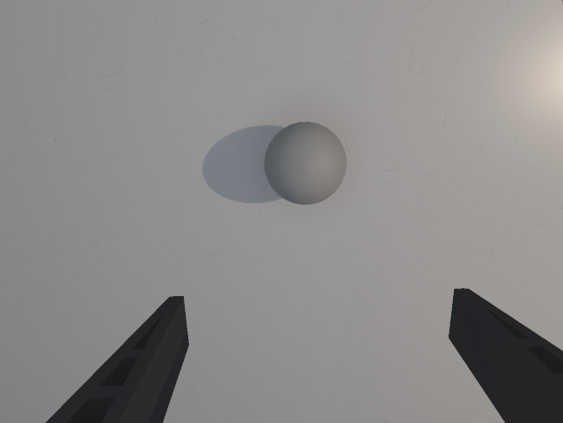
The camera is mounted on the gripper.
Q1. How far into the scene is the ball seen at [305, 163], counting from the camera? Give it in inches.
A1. 10.7

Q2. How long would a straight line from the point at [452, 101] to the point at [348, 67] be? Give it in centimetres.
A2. 9.3

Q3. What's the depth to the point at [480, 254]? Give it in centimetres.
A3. 35.9

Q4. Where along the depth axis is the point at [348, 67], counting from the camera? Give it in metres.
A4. 0.316

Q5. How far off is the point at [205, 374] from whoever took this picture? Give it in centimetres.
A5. 39.8

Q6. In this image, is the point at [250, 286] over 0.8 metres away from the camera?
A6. No.

